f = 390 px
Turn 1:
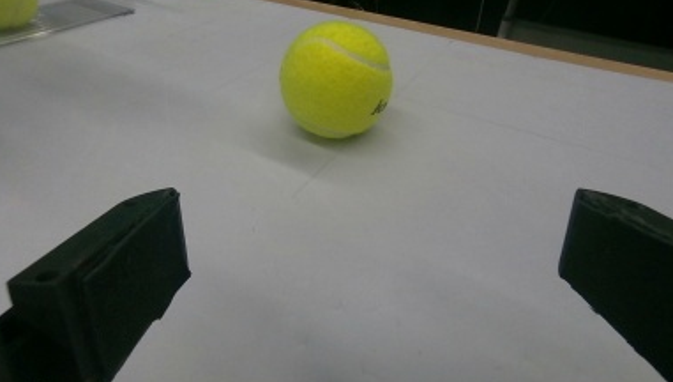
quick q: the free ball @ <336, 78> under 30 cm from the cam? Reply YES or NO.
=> YES
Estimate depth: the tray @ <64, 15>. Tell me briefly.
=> 37.7 cm or so.
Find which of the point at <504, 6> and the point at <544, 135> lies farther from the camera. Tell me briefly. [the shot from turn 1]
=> The point at <504, 6> lies farther out.
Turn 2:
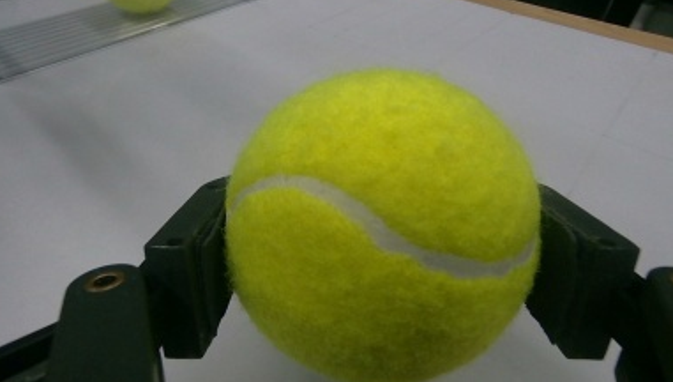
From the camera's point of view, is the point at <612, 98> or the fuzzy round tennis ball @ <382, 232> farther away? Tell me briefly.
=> The farther one is the point at <612, 98>.
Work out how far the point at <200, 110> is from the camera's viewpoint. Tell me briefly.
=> I'd say 23.8 cm.
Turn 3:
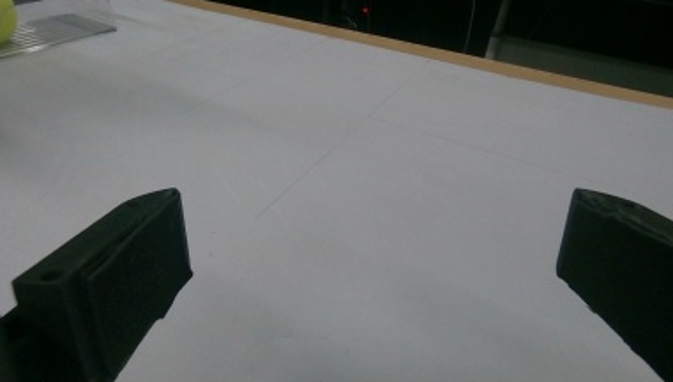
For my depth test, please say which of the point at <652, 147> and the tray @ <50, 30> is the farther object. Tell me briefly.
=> The tray @ <50, 30> lies farther out.
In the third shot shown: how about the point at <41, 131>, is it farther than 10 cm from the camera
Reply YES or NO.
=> YES
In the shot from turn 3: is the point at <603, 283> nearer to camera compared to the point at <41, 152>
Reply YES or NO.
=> YES
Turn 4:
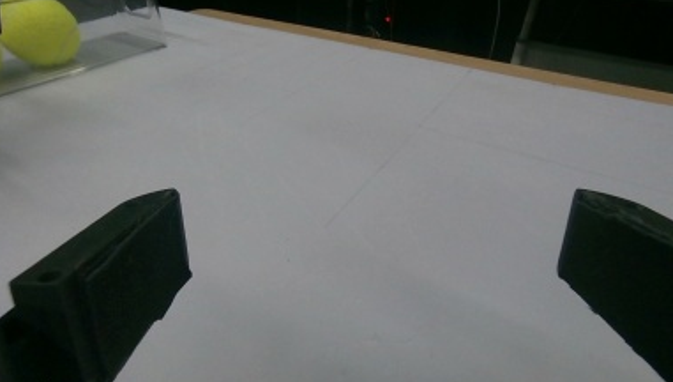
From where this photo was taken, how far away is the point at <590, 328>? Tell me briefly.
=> It's roughly 16.1 cm from the lens.
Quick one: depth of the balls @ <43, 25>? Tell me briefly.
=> Roughly 34.7 cm from the viewpoint.
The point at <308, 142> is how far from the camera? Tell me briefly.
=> Close to 27.7 cm.
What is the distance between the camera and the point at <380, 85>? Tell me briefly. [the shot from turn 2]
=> Approximately 5.6 cm.
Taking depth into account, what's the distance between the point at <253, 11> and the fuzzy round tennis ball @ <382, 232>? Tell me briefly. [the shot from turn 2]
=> It comes to 36.1 cm.
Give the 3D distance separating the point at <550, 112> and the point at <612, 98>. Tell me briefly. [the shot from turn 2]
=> About 5.2 cm.
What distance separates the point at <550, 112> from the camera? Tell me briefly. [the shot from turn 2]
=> The depth is 23.8 cm.
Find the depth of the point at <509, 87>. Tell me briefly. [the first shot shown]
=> It's roughly 30.8 cm from the lens.
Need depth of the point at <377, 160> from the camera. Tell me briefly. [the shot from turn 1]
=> The point at <377, 160> sits about 22.7 cm away.
